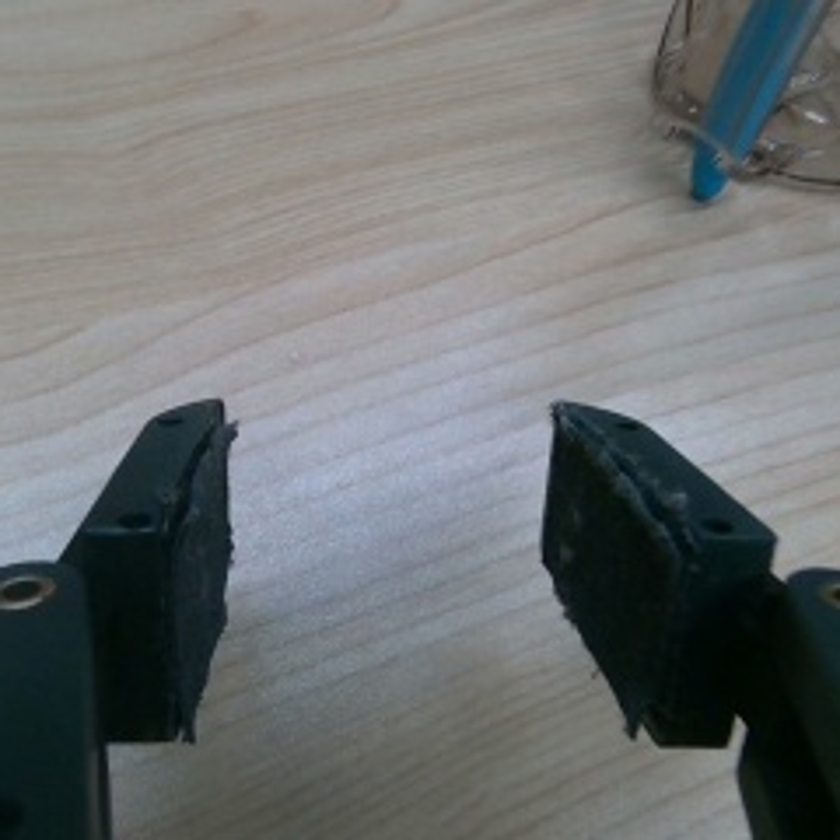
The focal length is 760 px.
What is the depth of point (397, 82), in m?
0.195
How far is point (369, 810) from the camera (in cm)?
10.5
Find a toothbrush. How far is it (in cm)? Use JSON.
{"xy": [743, 99], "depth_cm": 15.2}
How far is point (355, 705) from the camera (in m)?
0.112
